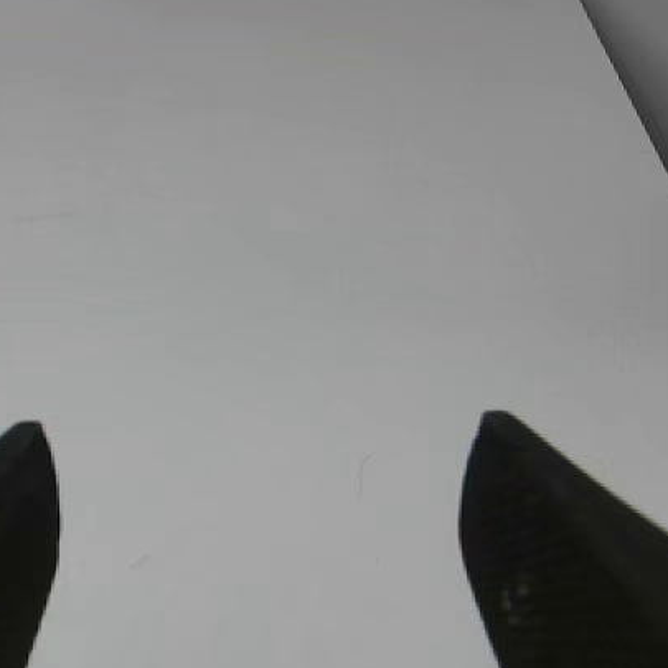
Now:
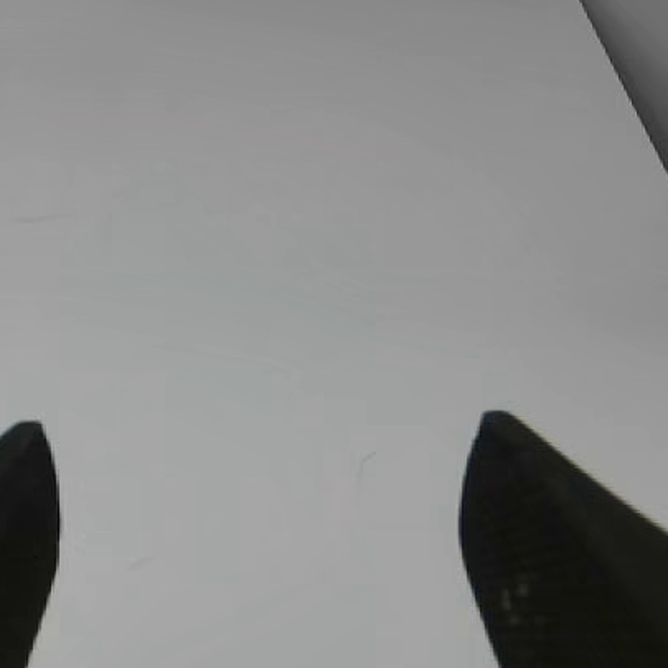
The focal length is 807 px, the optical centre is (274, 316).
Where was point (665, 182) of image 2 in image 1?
[665, 182]
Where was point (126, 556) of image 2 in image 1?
[126, 557]
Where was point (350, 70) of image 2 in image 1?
[350, 69]
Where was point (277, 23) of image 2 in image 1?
[277, 23]
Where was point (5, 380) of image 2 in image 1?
[5, 381]
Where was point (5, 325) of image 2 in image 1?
[5, 326]
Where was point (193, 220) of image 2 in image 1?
[193, 220]
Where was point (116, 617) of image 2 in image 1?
[116, 618]
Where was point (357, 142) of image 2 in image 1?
[356, 142]
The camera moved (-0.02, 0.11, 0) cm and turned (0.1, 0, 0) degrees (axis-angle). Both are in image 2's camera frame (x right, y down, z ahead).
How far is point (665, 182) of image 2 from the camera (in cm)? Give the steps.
Same point in image 1: (665, 182)
Lens distortion: small
With the camera's turn undone = (665, 182) rotated by (-0.1, 0, 0) degrees = (665, 183)
Disparity in y = 183 - 182 = 1 px, too small to triangulate
Estimated depth ≈ 46.9 cm
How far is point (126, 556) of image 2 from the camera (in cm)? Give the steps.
Same point in image 1: (126, 557)
Lens distortion: small
With the camera's turn undone = (126, 557) rotated by (-0.1, 0, 0) degrees = (126, 559)
Disparity in y = 559 - 556 = 3 px, too small to triangulate
Estimated depth ≈ 32.2 cm
